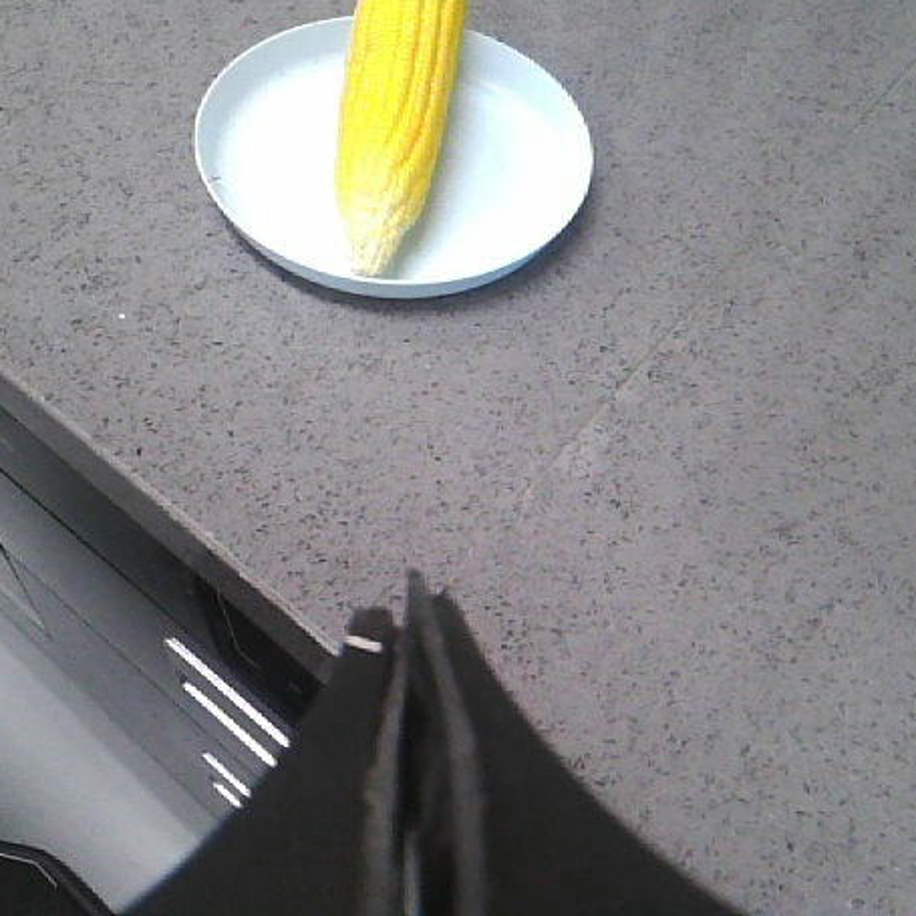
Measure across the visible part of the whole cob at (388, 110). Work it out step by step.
Actual size ≈ 4.9 cm
Edge pixels: (338, 102), (447, 121)
Apparent size = √((447 − 338)² + (121 − 102)²) = 111 px
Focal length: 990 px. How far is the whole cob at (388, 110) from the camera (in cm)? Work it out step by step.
Distance = focal length × actual size ÷ apparent size = 990 × 4.9 ÷ 111 = 43.7 cm
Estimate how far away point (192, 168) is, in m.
0.469
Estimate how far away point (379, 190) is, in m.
0.415
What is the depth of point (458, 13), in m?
0.473
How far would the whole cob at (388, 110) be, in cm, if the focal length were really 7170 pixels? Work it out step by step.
Distance = focal length × actual size ÷ apparent size = 7170 × 4.9 ÷ 111 = 316.5 cm
